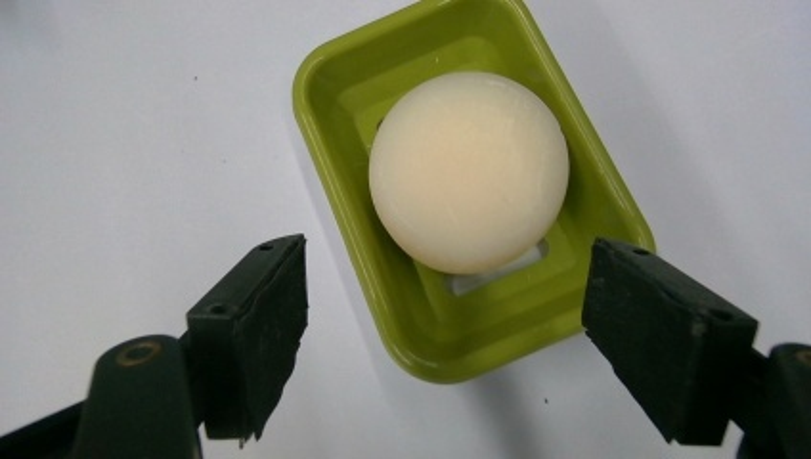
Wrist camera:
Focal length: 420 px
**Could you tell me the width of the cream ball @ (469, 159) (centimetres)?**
around 6.3 centimetres

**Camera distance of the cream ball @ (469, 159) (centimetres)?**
around 12.8 centimetres

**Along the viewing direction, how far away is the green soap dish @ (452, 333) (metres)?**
around 0.148 metres

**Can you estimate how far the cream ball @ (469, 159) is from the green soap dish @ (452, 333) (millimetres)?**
around 62 millimetres

